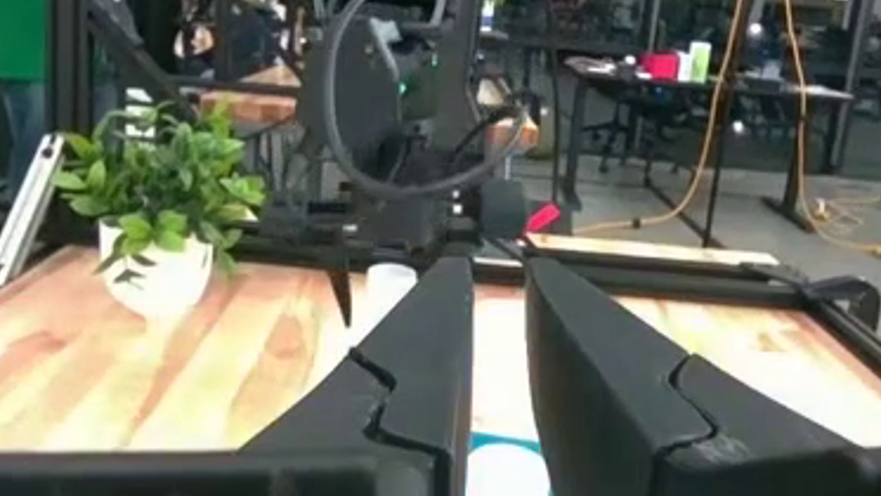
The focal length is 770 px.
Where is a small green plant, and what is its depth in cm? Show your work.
Position in the image: (149, 180)
Edge pixels: (66, 201), (261, 182)
Apparent size = √((261 - 66)² + (201 - 182)²) = 196 px
Actual size ≈ 14.6 cm
Depth = focal length · actual size / apparent size = 770 · 14.6 / 196 = 57.4 cm
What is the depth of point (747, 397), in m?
0.067
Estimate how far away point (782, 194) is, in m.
4.314
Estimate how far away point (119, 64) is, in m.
0.724
